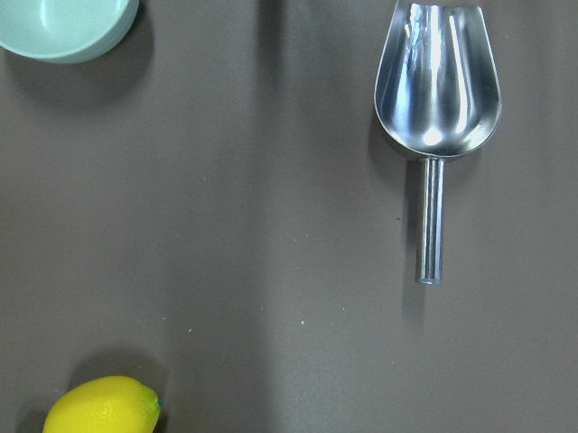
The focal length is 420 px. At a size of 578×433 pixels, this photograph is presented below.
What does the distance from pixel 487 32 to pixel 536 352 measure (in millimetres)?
276

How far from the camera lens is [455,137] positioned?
0.331 m

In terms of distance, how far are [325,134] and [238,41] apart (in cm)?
11.2

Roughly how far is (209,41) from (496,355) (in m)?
0.366

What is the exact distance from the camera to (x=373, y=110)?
1.186 ft

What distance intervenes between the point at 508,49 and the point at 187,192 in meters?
0.304

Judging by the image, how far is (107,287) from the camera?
0.364 meters

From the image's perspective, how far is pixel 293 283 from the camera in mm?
359

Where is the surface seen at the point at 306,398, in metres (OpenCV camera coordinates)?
(0.014, 0.156, 0.356)

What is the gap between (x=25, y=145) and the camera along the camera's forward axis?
0.370 m

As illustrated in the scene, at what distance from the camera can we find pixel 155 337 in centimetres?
36.2

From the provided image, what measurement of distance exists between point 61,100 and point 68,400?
0.823ft

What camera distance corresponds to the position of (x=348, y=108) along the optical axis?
14.25 inches

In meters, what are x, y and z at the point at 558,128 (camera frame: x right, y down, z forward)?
(0.229, -0.074, 0.355)

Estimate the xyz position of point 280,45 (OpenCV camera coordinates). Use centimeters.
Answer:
(-0.8, -14.9, 36.5)

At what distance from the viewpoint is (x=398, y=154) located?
1.180 feet

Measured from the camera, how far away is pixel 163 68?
368mm

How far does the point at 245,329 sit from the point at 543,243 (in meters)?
0.264
